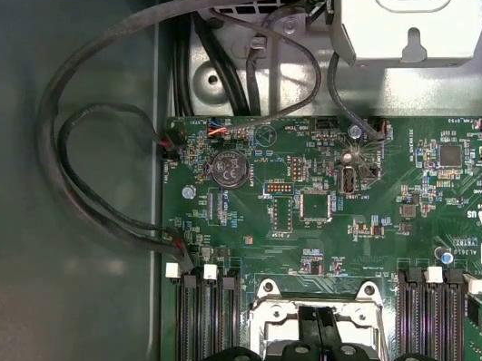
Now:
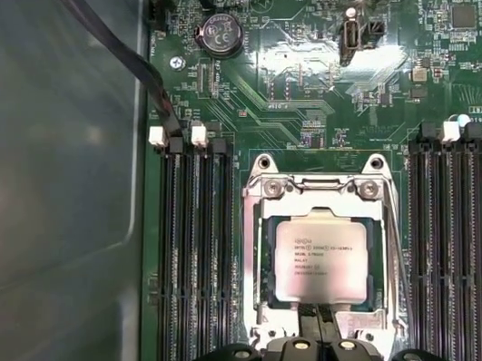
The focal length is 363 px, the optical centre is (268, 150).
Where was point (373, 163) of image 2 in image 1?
[366, 290]
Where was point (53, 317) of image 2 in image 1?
out of view
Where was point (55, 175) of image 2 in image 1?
[90, 349]
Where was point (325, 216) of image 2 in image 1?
hidden
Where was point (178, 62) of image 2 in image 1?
[189, 191]
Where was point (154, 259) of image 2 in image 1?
out of view
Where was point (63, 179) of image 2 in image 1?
[96, 347]
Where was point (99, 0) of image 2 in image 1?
[120, 167]
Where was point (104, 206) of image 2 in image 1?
[128, 343]
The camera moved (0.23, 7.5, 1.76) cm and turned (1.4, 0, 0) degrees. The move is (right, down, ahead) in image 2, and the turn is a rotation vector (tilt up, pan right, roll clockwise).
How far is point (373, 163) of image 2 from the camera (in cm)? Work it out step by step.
Same point in image 1: (366, 290)
Lens distortion: small
Corrected for the turn = (366, 290) rotated by (-1.4, 0, 0) degrees = (367, 300)
Parallax in y = 300 - 163 = 137 px
Pixels from centre = 300 - 150 = 150 px
Depth = (focal length * move down - pixels from centre * move ahead) / parallax = (363 * 7.5 - 150 * 1.76) / 137 = (2722.5 - 264) / 137 = 2458.5 / 137 = 17.9 cm
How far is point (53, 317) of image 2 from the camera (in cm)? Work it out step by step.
Same point in image 1: out of view, so can't triangulate
Depth by eye: about 12.3 cm
